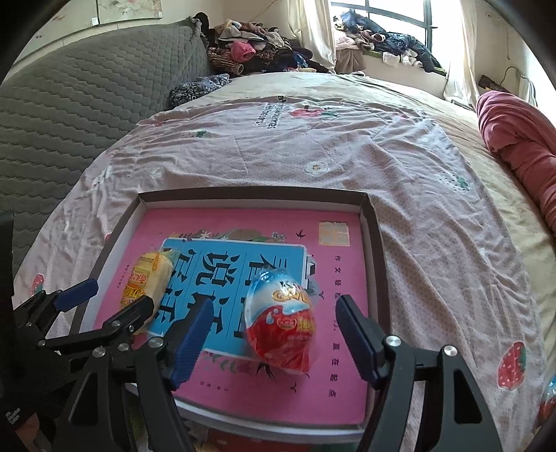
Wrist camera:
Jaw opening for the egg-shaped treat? Just about 4.4 centimetres.
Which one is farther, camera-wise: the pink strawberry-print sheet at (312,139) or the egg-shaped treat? The pink strawberry-print sheet.
